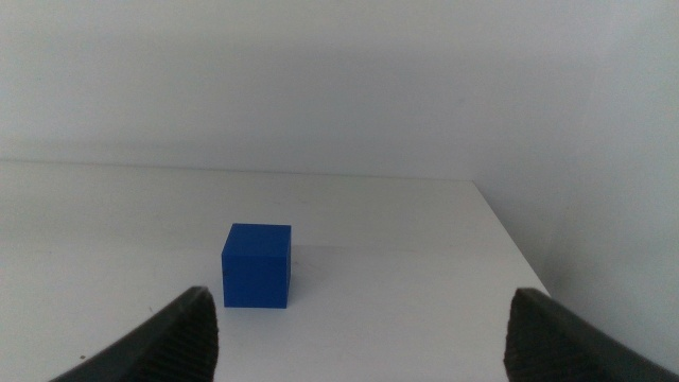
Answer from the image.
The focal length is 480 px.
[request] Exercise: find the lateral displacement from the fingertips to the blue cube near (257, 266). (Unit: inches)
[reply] About 2.7 in to the left, I think.
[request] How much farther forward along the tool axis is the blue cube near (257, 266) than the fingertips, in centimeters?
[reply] Roughly 22.9 cm.
